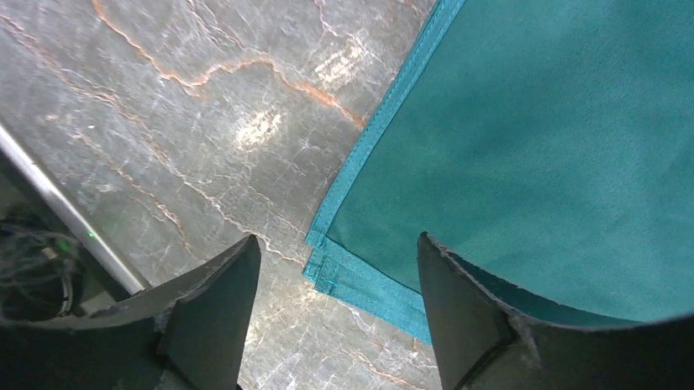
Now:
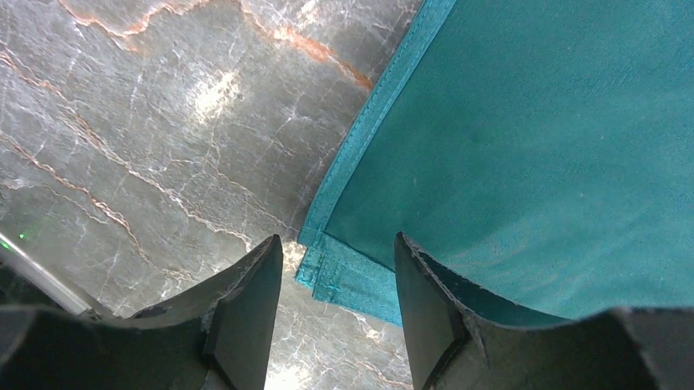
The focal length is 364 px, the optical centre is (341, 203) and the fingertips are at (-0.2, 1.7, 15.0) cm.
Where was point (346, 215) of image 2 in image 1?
[343, 223]
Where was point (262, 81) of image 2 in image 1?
[285, 119]
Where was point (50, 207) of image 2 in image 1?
[126, 206]
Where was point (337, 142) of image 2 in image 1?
[338, 166]
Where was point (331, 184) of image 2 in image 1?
[332, 198]
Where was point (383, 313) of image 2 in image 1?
[372, 308]
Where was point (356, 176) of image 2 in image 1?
[351, 192]
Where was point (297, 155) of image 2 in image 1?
[308, 175]
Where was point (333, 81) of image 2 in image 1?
[337, 120]
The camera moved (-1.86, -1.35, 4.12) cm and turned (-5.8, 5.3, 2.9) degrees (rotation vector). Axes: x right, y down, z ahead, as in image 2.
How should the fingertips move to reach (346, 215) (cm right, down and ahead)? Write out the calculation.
Same point in image 1: (343, 223)
Lens distortion: small
Without the rotation = (343, 223) rotated by (5.8, -5.3, -2.9) degrees = (309, 187)
Disparity in x = 309 - 346 = -37 px
Pixels from centre = 309 - 341 = -32 px
Depth = (focal length * move right - pixels from centre * move ahead) / disparity = (364 * (-1.86) - (-32) * 4.12) / (-37) = (-677.04 - (-131.84)) / (-37) = -545.2 / (-37) = 14.7 cm
Right of the camera = (x - centre x) * depth / focal length = (346 - 341) * 14.7 / 364 = 0.2 cm
Down from the camera = (y - centre y) * depth / focal length = (215 - 203) * 14.7 / 364 = 0.5 cm
Offset = (right, down, depth) - fingertips = (0.2, 0.5, 14.7) - (-0.2, 1.7, 15.0) = (0.4, -1.2, -0.3) cm
Is that point where the fingertips would close? maybe
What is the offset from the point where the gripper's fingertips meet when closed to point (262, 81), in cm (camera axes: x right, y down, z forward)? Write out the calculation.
Same point in image 1: (285, 119)
Lens distortion: small
Without the rotation = (285, 119) rotated by (5.8, -5.3, -2.9) degrees = (242, 81)
Disparity in x = 242 - 262 = -20 px
Pixels from centre = 242 - 341 = -99 px
Depth = (focal length * move right - pixels from centre * move ahead) / disparity = (364 * (-1.86) - (-99) * 4.12) / (-20) = (-677.04 - (-407.88)) / (-20) = -269.16 / (-20) = 13.5 cm
Right of the camera = (x - centre x) * depth / focal length = (262 - 341) * 13.5 / 364 = -2.9 cm
Down from the camera = (y - centre y) * depth / focal length = (81 - 203) * 13.5 / 364 = -4.5 cm
Offset = (right, down, depth) - fingertips = (-2.9, -4.5, 13.5) - (-0.2, 1.7, 15.0) = (-2.7, -6.2, -1.5) cm
Is that point where the fingertips would close? no
